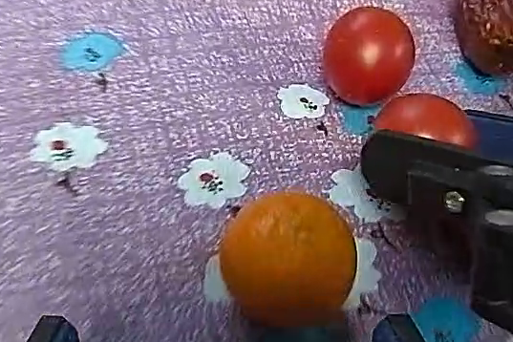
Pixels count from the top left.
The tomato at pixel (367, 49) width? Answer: About 29 millimeters.
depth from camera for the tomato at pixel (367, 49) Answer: About 174 millimeters.
